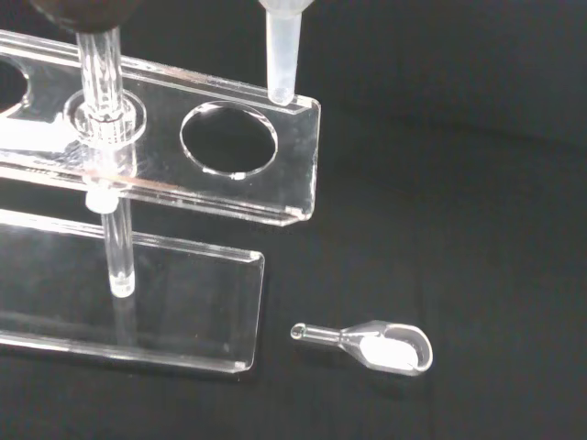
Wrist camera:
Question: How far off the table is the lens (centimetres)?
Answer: The camera is at 39.1 cm.

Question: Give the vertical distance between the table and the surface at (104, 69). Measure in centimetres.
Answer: It's 21.3 cm up.

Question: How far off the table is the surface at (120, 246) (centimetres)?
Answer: It's 5.8 cm up.

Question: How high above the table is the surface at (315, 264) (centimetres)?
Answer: Its height is 0.0 cm.

